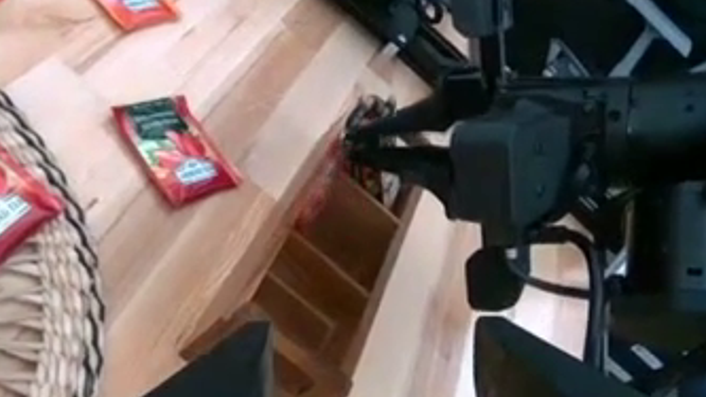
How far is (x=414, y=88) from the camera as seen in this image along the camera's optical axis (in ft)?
2.33

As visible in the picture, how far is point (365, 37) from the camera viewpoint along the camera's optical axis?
70.4 centimetres

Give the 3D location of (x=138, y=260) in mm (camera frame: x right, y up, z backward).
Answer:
(-121, -35, -380)

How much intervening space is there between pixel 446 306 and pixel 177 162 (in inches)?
9.34

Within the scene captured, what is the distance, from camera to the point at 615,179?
1.119ft

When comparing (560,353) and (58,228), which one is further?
(58,228)

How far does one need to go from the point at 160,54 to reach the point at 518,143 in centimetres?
28.9

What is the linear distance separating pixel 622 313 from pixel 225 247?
0.23 m

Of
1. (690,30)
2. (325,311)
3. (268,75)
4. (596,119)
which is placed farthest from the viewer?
(690,30)

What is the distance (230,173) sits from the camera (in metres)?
0.46

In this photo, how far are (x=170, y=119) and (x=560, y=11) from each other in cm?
169.5

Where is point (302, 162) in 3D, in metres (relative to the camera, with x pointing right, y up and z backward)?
(-0.039, 0.027, -0.523)

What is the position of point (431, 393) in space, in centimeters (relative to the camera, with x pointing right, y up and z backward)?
(5.3, -13.5, -47.0)

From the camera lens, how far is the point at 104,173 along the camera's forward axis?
1.307 ft

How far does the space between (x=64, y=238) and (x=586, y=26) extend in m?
1.79

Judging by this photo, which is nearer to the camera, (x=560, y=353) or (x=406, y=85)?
(x=560, y=353)

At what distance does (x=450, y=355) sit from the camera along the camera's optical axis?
506 millimetres

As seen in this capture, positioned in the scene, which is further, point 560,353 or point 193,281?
point 193,281

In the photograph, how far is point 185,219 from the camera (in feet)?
1.37

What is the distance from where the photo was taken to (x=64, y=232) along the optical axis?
35.1 cm

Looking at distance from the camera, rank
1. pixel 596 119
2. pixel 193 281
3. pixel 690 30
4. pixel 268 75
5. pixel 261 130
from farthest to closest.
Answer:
pixel 690 30, pixel 268 75, pixel 261 130, pixel 193 281, pixel 596 119

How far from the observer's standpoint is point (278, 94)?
0.56 metres

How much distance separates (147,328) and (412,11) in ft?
1.58
